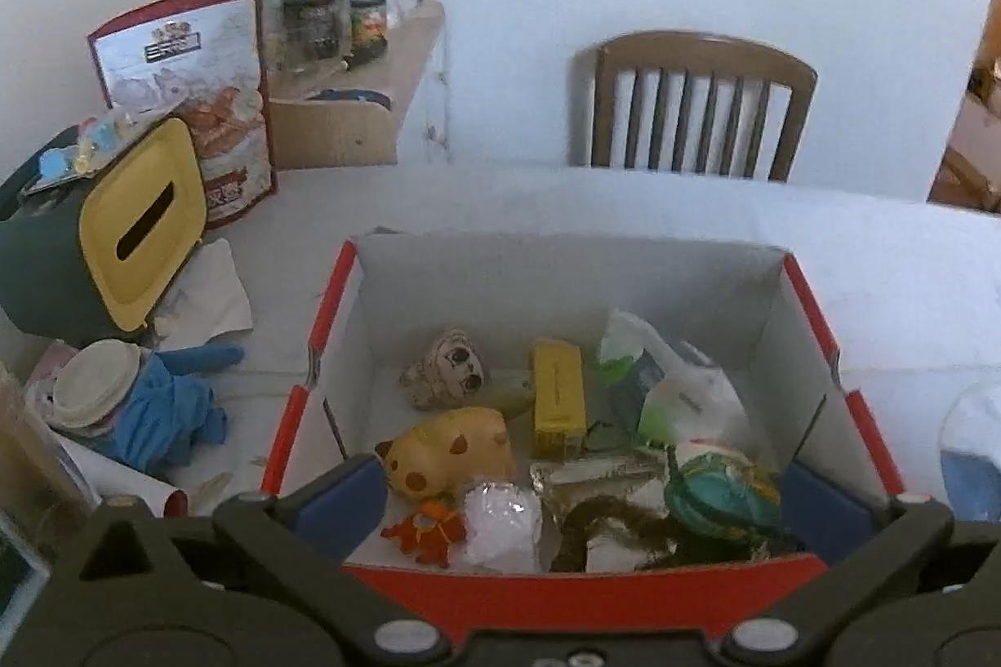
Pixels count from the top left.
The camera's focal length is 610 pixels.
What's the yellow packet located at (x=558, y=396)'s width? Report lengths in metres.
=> It measures about 0.031 metres.
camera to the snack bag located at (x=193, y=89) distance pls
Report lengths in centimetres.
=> It's about 44.0 centimetres away.
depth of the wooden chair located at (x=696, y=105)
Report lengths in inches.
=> Maybe 47.3 inches.
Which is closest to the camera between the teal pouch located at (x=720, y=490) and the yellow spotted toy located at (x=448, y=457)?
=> It's the teal pouch.
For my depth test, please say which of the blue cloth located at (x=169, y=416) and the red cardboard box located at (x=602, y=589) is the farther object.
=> It would be the blue cloth.
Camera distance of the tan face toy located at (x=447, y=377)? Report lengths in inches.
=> 14.7 inches from the camera.
